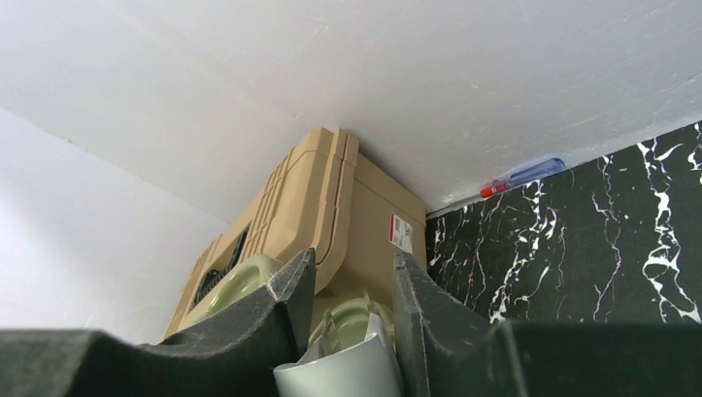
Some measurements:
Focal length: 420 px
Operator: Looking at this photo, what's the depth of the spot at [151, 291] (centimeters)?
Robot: 82
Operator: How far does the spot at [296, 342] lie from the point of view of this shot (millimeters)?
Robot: 113
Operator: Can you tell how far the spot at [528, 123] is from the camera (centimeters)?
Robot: 45
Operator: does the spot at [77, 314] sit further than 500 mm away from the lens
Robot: Yep
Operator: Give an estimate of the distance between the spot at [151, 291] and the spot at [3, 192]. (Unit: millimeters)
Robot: 293
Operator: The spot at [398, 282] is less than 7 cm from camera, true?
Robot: Nope
